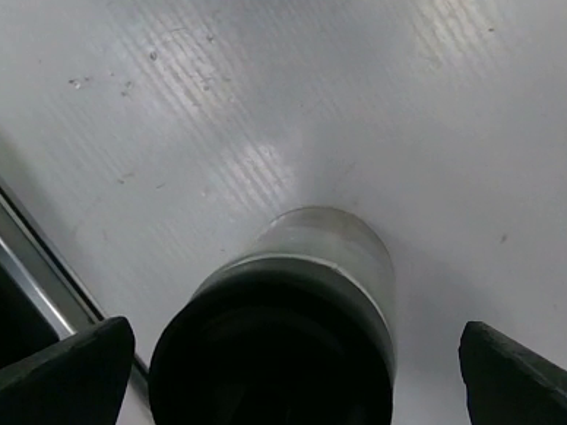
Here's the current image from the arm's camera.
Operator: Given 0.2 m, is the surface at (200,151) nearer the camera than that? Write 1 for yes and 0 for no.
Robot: 0
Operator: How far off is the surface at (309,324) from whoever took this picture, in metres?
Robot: approximately 0.126 m
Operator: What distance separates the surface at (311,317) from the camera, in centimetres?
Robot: approximately 12.6 cm
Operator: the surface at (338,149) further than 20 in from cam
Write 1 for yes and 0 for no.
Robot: 0
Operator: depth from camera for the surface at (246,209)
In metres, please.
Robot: approximately 0.238 m
